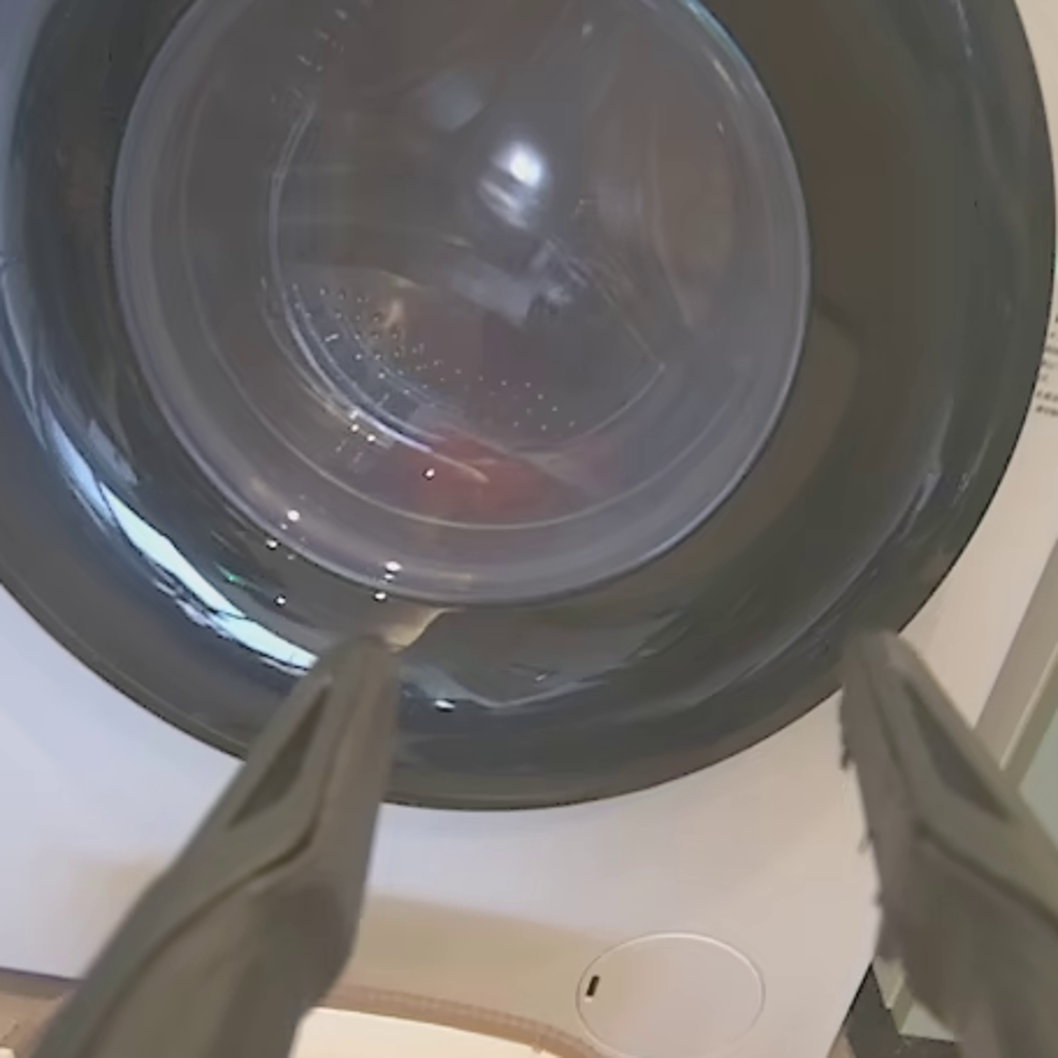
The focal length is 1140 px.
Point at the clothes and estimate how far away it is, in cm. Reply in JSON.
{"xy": [486, 479], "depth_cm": 56.2}
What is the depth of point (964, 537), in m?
0.52
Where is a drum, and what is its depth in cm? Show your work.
Position in the image: (379, 346)
Opposite edges: (114, 249), (808, 249)
Size in pixels = 808 - 114 = 694 px
True size ≈ 30.8 cm
Depth = focal length × true size / size in pixels = 1140 × 30.8 / 694 = 50.6 cm
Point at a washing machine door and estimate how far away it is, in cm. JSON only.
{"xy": [458, 228], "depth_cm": 51.7}
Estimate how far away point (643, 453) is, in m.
0.55
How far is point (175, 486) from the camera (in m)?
0.55
